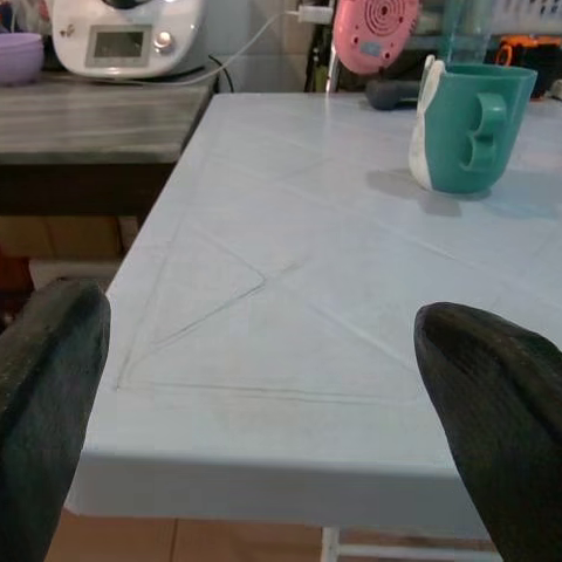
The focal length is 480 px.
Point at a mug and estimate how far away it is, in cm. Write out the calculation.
Location: (468, 130)
Opposite edges: (417, 119), (517, 136)
Apparent size = √((517 - 417)² + (136 - 119)²) = 101 px
True size ≈ 7.5 cm
Distance from the camera = focal length · true size / apparent size = 480 · 7.5 / 101 = 35.6 cm
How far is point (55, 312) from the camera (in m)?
0.082
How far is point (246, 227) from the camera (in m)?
0.353
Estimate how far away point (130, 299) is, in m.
0.267
